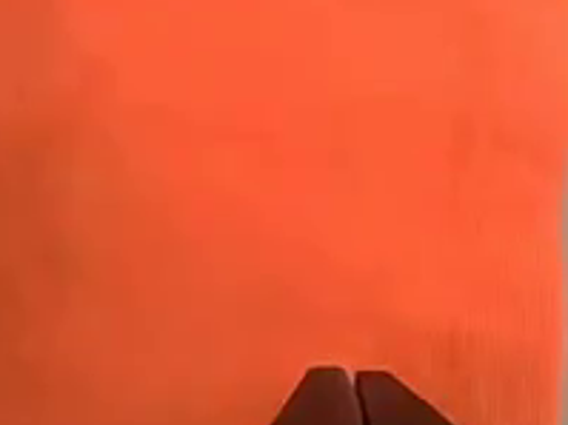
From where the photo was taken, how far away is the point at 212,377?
0.450 feet

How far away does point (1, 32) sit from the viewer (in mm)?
143

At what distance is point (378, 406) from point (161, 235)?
57 mm

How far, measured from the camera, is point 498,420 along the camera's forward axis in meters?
0.137

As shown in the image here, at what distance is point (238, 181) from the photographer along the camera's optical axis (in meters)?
0.142

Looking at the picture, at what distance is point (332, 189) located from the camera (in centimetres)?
14.3

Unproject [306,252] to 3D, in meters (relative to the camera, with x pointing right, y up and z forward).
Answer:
(0.003, -0.006, 0.141)

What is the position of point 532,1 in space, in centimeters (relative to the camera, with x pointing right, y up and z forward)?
(3.8, 3.2, 14.7)

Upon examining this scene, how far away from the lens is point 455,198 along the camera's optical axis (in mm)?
142

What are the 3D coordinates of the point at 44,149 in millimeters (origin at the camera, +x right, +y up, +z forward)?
(-37, 9, 141)

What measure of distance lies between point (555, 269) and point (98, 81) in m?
0.075

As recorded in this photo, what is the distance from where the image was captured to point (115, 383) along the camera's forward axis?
0.137 m

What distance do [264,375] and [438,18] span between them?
61mm

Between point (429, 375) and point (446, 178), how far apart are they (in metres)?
0.030

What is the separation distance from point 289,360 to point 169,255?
2.4 cm

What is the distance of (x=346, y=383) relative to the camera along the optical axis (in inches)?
3.94

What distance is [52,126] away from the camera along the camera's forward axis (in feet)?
0.464
